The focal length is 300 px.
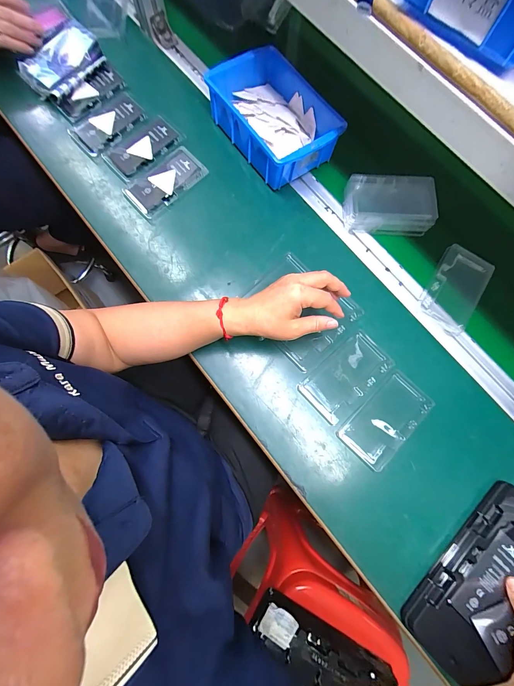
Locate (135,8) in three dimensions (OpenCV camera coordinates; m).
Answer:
(-0.229, -0.631, 0.569)

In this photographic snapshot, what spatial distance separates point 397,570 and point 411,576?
1.8 cm

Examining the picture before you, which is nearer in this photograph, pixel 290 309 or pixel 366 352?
pixel 290 309

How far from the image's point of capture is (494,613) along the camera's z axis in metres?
0.35

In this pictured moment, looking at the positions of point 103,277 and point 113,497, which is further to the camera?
point 103,277

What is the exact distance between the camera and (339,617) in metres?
0.57

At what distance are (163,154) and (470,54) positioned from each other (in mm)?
422

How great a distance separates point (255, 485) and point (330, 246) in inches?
16.46

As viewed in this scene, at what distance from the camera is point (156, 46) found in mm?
567

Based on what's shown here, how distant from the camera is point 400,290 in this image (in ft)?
1.52

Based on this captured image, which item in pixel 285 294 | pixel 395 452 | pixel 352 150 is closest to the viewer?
pixel 285 294

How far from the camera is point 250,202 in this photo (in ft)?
1.62

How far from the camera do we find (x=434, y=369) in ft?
1.39

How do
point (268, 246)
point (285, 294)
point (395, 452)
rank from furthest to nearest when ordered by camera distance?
point (268, 246), point (395, 452), point (285, 294)

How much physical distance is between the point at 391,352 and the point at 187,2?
2.477 feet

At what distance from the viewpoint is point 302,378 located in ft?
1.40

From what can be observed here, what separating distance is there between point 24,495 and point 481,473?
19.49 inches

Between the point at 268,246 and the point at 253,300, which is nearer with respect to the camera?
the point at 253,300

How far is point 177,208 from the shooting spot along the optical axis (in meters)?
0.49

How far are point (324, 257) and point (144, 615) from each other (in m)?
0.44

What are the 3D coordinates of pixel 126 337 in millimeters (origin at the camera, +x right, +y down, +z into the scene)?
(-172, -7, 387)

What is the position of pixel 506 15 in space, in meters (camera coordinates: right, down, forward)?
(0.185, -0.243, 0.224)

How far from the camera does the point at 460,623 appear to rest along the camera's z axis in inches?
13.45
